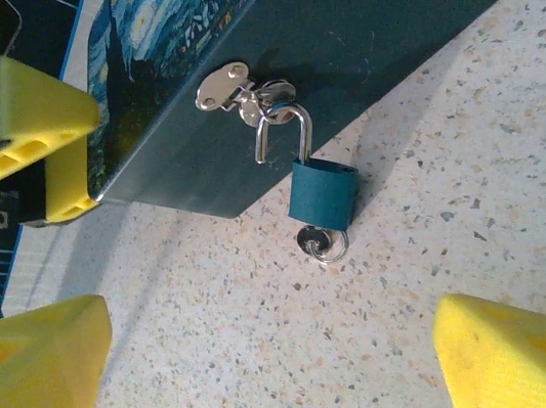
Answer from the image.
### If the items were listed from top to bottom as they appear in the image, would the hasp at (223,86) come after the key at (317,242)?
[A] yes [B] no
B

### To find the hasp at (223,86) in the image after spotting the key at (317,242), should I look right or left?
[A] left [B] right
A

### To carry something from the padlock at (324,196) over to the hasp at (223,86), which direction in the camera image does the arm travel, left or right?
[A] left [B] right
A

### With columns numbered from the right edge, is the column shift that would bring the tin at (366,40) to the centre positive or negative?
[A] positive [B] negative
A

